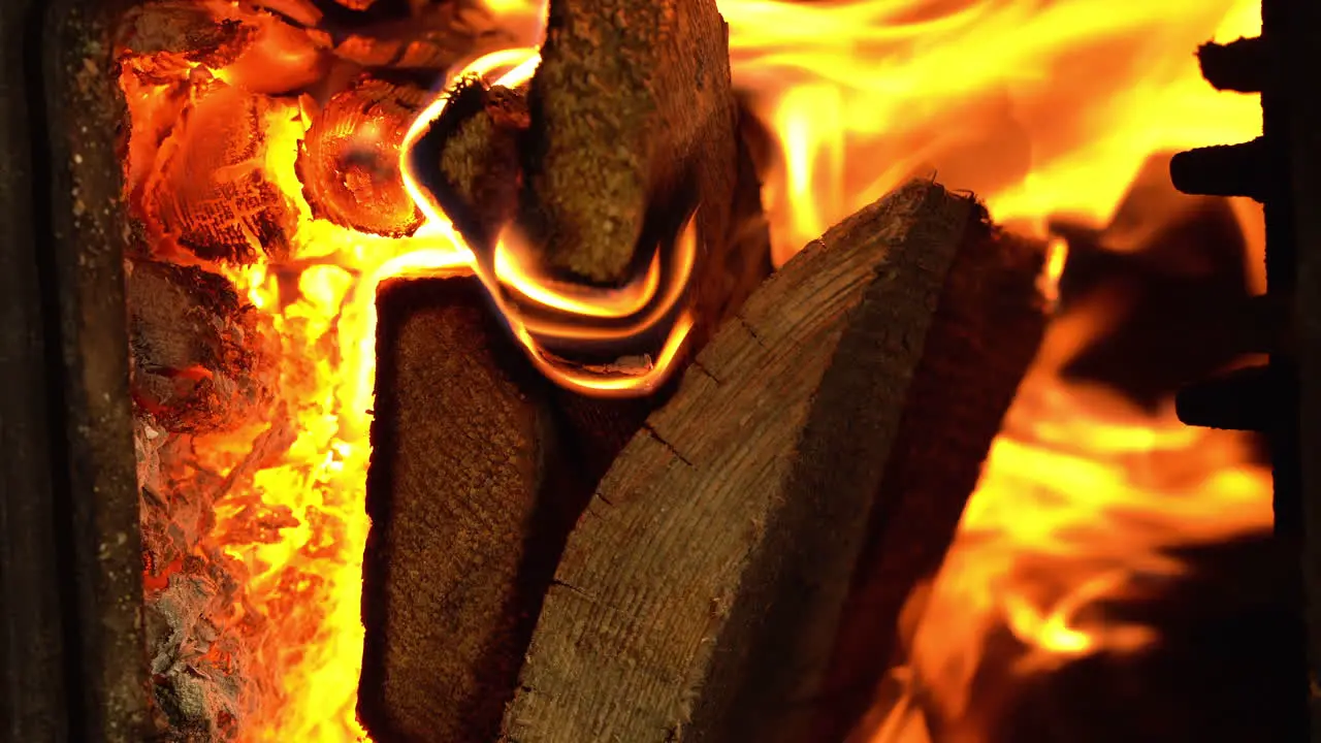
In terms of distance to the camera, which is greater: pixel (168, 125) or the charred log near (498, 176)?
In this photo, of pixel (168, 125) and the charred log near (498, 176), the more distant one is pixel (168, 125).
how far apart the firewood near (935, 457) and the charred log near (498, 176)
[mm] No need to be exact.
The estimated distance from the charred log near (498, 176) to the firewood near (935, 457) is 140mm.
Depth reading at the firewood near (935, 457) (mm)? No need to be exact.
The image puts the firewood near (935, 457) at a depth of 390mm.
